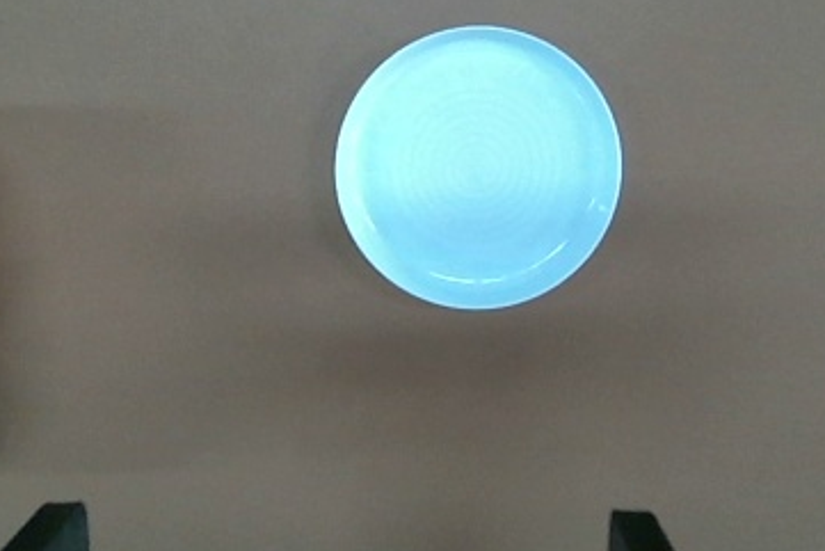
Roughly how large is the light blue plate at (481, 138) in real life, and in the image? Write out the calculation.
Real size ≈ 18.4 cm
Edges: (337, 166), (620, 166)
Size in the image = 620 − 337 = 283 px
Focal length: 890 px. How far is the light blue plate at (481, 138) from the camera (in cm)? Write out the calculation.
Distance = focal length × real size / size in the image = 890 × 18.4 / 283 = 57.9 cm
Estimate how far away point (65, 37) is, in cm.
57.7
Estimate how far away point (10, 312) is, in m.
0.612
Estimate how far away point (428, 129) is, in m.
0.584
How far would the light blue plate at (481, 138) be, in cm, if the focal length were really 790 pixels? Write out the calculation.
Distance = focal length × real size / size in the image = 790 × 18.4 / 283 = 51.4 cm
